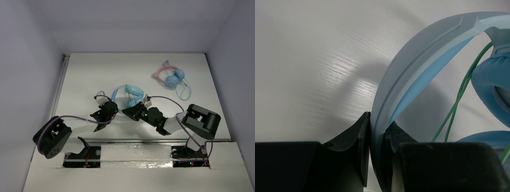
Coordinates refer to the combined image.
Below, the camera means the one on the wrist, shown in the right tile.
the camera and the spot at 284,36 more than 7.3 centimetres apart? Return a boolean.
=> true
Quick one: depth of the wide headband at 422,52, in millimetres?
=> 92 millimetres
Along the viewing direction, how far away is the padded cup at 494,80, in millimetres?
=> 137 millimetres
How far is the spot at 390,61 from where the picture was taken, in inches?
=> 8.1 inches
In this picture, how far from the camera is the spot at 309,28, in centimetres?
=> 15.9 centimetres
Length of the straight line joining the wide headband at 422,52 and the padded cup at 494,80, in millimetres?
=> 88 millimetres
